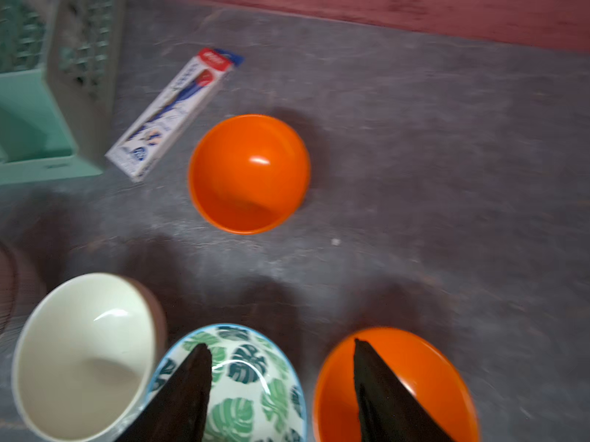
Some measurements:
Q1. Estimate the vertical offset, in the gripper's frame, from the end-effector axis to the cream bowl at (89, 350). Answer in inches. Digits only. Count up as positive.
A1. -4.6

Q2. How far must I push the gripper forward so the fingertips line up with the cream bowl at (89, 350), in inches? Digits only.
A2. 3.5

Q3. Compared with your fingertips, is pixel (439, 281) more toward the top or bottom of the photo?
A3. Top

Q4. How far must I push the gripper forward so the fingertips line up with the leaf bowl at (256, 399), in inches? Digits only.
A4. 2.7

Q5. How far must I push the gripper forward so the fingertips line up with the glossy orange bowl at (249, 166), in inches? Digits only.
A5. 8.1

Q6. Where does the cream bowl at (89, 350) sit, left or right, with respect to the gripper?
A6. left

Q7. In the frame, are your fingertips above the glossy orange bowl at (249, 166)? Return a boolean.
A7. False

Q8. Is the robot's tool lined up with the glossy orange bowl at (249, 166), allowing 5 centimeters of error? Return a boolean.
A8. True

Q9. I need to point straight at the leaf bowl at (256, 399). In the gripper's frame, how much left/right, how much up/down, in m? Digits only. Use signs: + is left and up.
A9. [+0.020, -0.149]

